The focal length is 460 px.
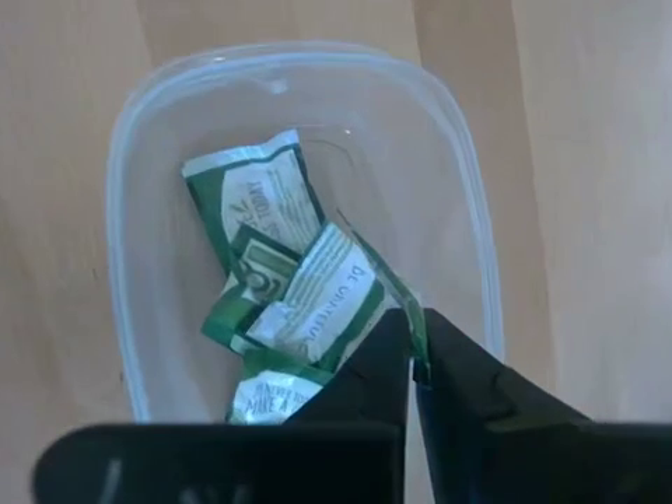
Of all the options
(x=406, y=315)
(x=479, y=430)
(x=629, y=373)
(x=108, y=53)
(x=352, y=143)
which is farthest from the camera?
(x=629, y=373)

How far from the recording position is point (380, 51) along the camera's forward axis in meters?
0.162

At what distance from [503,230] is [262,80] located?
11.3 cm

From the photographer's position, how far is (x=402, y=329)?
84mm

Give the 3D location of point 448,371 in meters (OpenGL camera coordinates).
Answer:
(0.019, -0.020, -0.074)

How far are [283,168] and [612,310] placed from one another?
0.180m

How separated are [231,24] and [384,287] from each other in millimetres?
98

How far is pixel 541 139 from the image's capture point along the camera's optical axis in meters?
0.191

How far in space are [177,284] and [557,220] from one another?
161 millimetres

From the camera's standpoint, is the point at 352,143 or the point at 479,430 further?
the point at 352,143

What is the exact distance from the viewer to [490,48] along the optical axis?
17.7 cm

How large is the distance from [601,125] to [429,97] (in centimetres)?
9.4

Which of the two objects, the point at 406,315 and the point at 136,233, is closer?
the point at 406,315

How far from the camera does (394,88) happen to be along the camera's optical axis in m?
0.166

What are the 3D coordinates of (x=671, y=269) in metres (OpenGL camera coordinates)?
(0.181, -0.009, -0.230)

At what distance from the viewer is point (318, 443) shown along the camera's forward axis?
35mm

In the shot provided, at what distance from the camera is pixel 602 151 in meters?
0.204

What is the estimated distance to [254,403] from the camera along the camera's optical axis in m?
0.147

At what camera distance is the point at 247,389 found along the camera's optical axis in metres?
0.147

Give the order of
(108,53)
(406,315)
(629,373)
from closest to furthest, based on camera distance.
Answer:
1. (406,315)
2. (108,53)
3. (629,373)

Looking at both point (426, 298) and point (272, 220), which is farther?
point (426, 298)

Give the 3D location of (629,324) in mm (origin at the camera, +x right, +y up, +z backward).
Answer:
(152, -37, -223)

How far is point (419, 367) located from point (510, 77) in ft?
0.467
